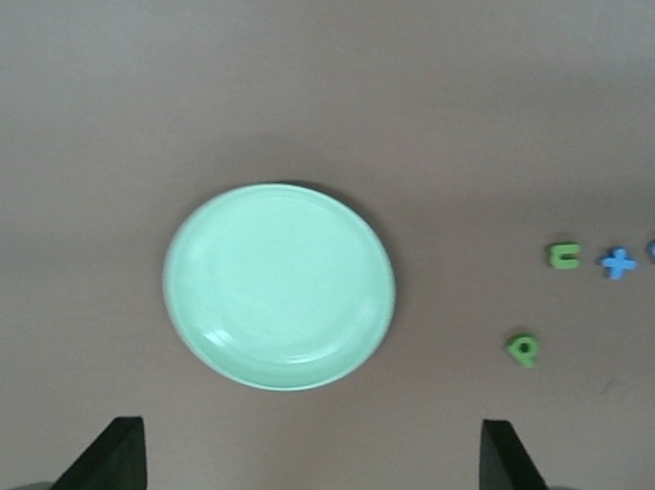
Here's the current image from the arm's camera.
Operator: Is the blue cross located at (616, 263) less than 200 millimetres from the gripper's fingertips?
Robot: No
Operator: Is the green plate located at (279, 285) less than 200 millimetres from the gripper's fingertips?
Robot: No
